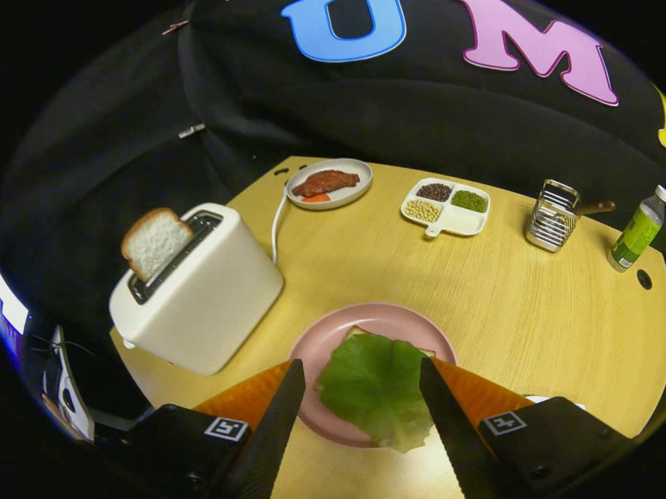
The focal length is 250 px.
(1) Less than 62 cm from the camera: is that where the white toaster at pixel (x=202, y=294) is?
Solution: yes
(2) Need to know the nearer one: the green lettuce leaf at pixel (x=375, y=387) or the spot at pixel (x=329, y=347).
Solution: the green lettuce leaf at pixel (x=375, y=387)
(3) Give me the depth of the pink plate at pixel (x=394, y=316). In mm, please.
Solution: 299 mm
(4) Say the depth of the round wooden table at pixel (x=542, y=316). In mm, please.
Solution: 248 mm
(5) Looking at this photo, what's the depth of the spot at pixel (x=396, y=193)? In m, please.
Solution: 0.522 m
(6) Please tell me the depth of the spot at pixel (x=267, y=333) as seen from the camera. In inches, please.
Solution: 13.5 in
